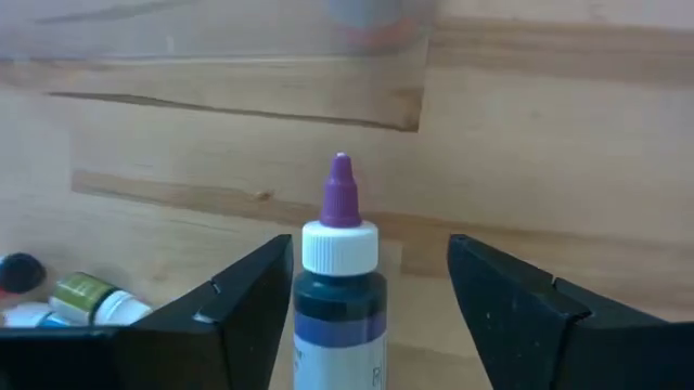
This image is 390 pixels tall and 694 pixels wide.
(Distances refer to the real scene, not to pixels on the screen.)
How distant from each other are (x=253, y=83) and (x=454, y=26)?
82 mm

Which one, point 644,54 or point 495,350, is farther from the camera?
point 644,54

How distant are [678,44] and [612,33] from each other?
0.02 meters

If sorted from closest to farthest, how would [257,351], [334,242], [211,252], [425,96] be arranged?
[257,351]
[334,242]
[425,96]
[211,252]

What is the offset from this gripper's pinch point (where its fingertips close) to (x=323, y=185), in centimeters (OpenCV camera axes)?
(-2.0, -2.2, 3.6)

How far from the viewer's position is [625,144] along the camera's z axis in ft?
0.41

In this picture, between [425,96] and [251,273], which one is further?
[425,96]

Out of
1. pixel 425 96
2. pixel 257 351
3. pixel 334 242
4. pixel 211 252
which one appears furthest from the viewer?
pixel 211 252

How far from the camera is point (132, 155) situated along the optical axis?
158 mm

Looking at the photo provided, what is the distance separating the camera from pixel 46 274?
17.3 centimetres

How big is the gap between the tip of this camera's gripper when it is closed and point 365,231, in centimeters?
1.0

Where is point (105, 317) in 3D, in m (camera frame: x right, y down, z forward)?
(-0.104, 0.053, 0.151)

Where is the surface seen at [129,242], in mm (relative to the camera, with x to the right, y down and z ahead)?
(-101, 22, 163)

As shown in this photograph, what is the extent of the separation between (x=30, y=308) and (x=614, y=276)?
25.3cm

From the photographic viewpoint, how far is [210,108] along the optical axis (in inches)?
5.88

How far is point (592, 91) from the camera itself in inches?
4.96

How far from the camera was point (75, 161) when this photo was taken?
16.3 centimetres

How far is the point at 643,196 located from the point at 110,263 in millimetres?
227

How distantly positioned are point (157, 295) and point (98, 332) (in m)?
0.15

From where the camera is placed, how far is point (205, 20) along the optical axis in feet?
0.47

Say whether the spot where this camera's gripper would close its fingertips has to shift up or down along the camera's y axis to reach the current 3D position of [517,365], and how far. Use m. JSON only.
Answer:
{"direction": "down", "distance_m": 0.018}

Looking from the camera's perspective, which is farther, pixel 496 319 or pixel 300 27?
pixel 300 27

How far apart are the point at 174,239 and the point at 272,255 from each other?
0.09 m

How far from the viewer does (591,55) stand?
125 mm

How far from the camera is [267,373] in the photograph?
0.08 metres

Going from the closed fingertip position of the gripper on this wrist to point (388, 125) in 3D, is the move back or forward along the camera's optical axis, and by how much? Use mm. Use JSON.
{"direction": "forward", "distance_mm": 30}

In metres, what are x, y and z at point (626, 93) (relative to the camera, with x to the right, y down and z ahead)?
(0.100, -0.036, 0.124)
